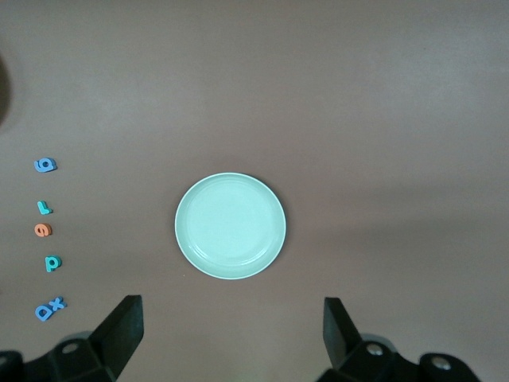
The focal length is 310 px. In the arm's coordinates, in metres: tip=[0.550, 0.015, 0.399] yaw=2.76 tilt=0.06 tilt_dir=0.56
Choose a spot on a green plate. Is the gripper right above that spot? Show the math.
Green plate: pixel (230, 226)
Where the gripper would land: (255, 189)
Error right in the picture ≈ -0.049 m
Error up in the picture ≈ -0.069 m
Picture right, in the arm's axes = (cos(yaw), sin(yaw)) = (cos(2.76), sin(2.76)) = (-0.928, 0.372)
Picture up, in the arm's axes = (-sin(yaw), cos(yaw)) = (-0.372, -0.928)
Move = error right * picture right + error up * picture up = -0.049 * (-0.928, 0.372) + (-0.069) * (-0.372, -0.928) = (0.071, 0.046) m
Target = tip + move = (0.550, 0.015) + (0.071, 0.046) = (0.621, 0.061) m
Distance to move = sqrt(0.071^2 + 0.046^2) = 0.085 m
Lined up (within 0.02 m)? 0.085 >= 0.02, so no
